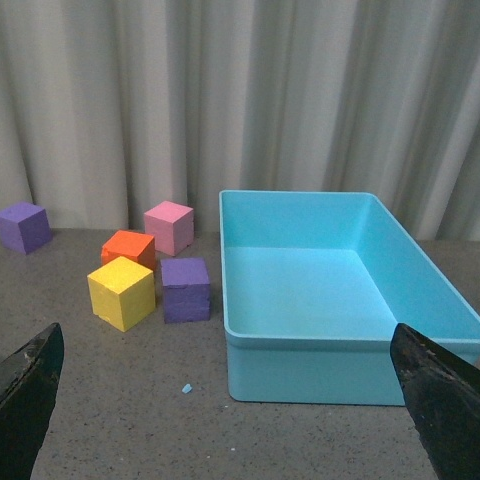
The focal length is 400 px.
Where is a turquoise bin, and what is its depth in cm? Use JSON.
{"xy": [322, 270], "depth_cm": 60.8}
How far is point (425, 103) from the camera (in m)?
0.63
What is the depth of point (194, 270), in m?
0.50
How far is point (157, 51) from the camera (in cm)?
58.5
